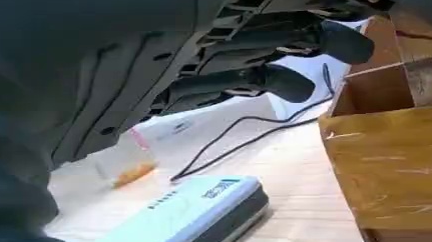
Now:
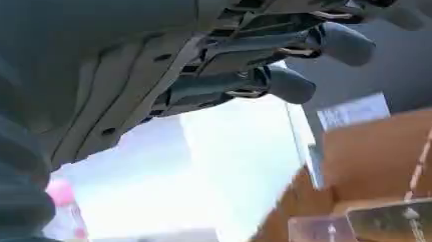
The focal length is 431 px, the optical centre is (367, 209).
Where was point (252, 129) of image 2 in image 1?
out of view
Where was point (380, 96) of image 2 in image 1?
out of view
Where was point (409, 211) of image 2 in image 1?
out of view
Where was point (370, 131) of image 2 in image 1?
out of view
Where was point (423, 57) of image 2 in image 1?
out of view
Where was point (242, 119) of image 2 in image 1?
out of view
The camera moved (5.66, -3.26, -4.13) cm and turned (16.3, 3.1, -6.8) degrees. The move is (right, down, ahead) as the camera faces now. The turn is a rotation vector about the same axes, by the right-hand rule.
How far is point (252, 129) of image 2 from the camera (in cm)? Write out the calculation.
In image 1: out of view, so can't triangulate
Depth: about 56.9 cm
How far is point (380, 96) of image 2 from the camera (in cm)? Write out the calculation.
In image 1: out of view, so can't triangulate
Depth: about 33.8 cm
